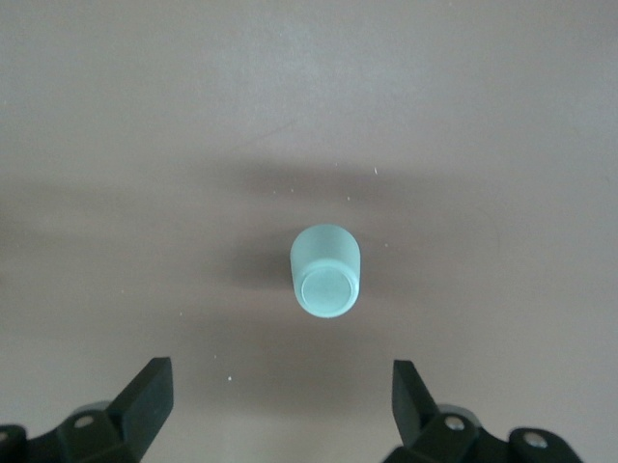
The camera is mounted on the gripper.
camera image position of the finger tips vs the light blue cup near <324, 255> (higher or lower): Lower
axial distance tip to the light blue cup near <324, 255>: 17 centimeters
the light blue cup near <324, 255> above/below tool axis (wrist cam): Up 2 centimeters
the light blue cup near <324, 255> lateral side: Right
